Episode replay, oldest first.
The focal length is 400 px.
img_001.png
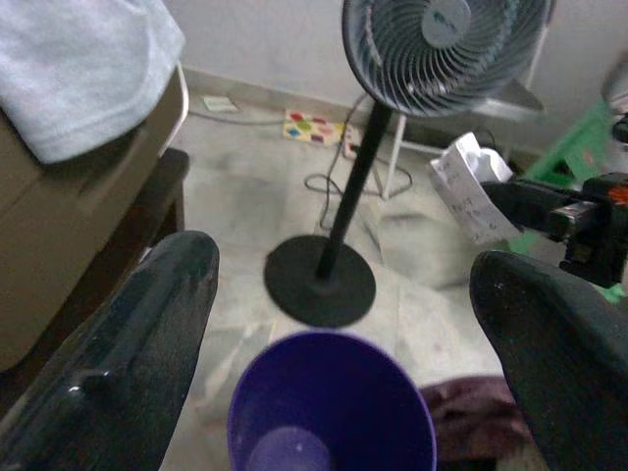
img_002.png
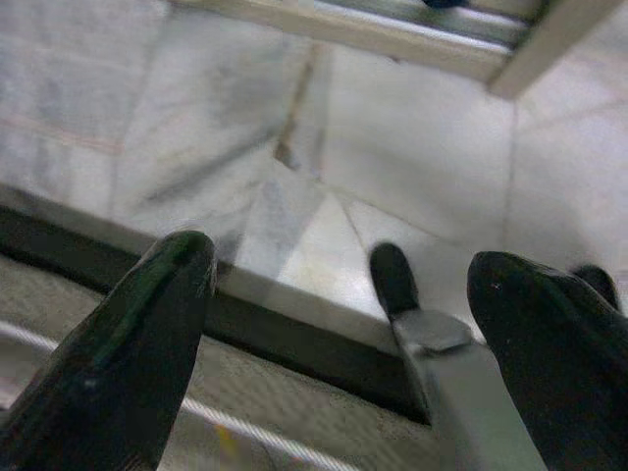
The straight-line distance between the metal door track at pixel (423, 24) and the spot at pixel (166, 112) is 45.1 cm.
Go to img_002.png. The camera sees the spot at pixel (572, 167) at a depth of 62.0 cm.
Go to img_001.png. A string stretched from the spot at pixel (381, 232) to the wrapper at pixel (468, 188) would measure 92.2 cm.
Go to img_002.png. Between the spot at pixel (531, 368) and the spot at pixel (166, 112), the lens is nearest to the spot at pixel (531, 368).
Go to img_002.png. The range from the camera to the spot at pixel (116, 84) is 71.7 cm.
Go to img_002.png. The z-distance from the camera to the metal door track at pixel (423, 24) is 56.6 cm.
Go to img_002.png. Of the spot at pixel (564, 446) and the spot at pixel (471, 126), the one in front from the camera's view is the spot at pixel (564, 446).
